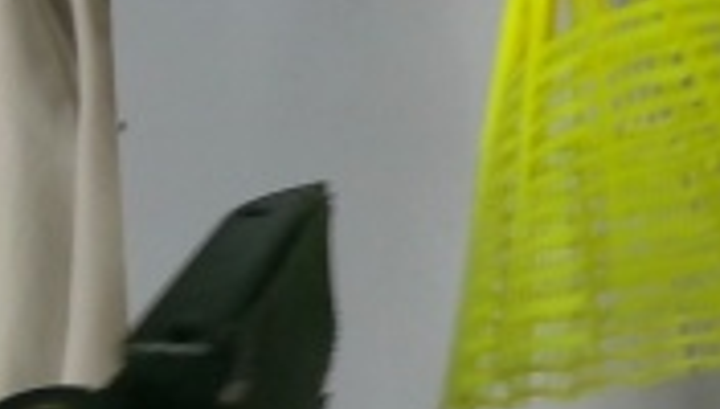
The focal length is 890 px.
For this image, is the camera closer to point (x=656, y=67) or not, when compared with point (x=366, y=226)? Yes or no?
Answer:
yes
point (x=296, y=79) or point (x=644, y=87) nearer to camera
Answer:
point (x=644, y=87)
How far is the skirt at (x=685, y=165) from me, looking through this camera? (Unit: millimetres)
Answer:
91
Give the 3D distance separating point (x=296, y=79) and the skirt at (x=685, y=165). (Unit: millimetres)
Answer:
147
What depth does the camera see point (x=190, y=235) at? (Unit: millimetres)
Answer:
227
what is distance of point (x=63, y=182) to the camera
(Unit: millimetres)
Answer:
271
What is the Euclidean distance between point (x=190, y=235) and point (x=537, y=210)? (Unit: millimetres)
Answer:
145
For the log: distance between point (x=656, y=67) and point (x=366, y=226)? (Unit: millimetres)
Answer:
131
